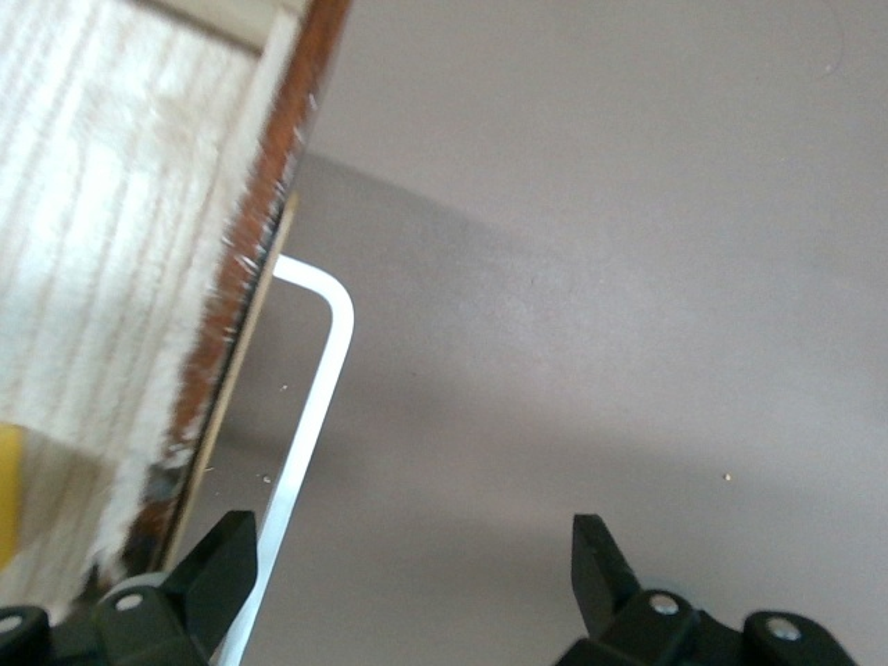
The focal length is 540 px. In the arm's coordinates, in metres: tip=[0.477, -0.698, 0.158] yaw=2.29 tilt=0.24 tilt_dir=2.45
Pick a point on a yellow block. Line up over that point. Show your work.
Yellow block: pixel (10, 433)
Spot straight below the gripper: (367, 432)
Error right in the image ≈ -0.131 m
Error up in the image ≈ 0.031 m
Image right, in the arm's axes = (cos(yaw), sin(yaw)) = (cos(2.29), sin(2.29)) = (-0.659, 0.752)
Image up, in the arm's axes = (-sin(yaw), cos(yaw)) = (-0.752, -0.659)
Move = error right * image right + error up * image up = -0.131 * (-0.659, 0.752) + 0.031 * (-0.752, -0.659) = (0.063, -0.119) m
New position = tip + move = (0.477, -0.698) + (0.063, -0.119) = (0.540, -0.817) m
Length of the move = sqrt(0.063^2 + (-0.119)^2) = 0.135 m
Lined up before the move (within 0.02 m)? 0.135 >= 0.02, so no
